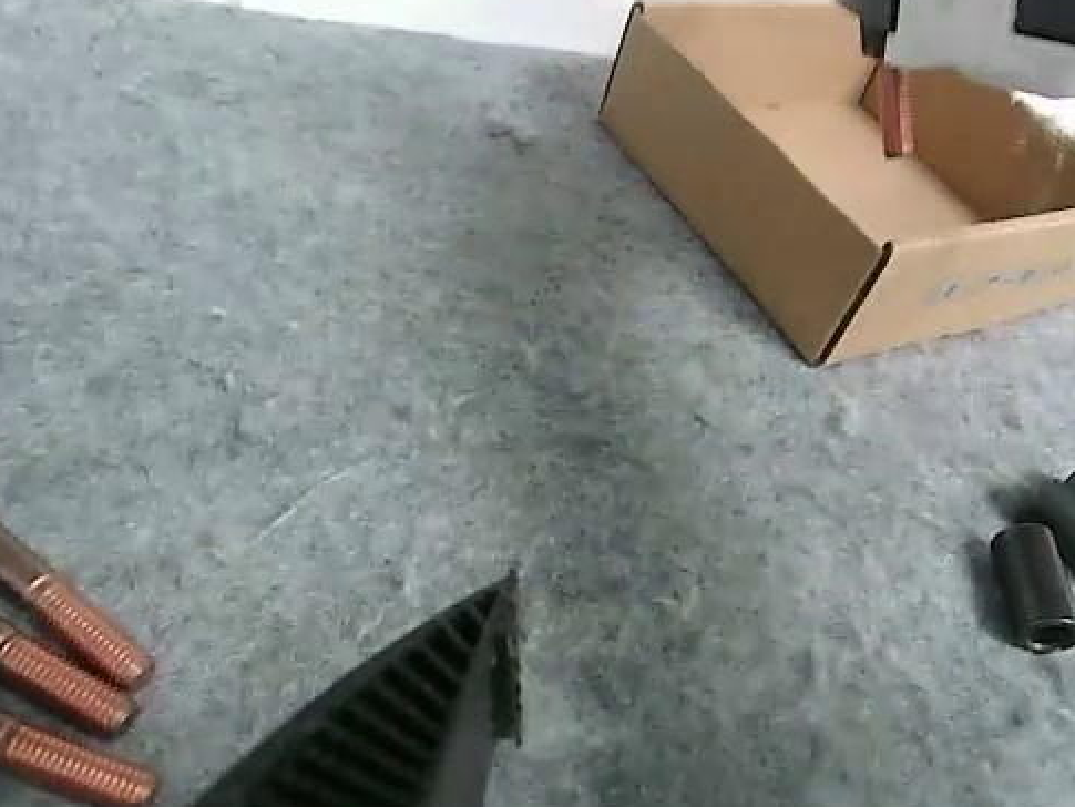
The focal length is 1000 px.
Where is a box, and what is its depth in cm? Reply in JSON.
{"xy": [847, 249], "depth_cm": 32.2}
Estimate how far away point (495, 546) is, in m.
0.26
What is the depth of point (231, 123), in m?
0.35
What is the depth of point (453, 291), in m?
0.32
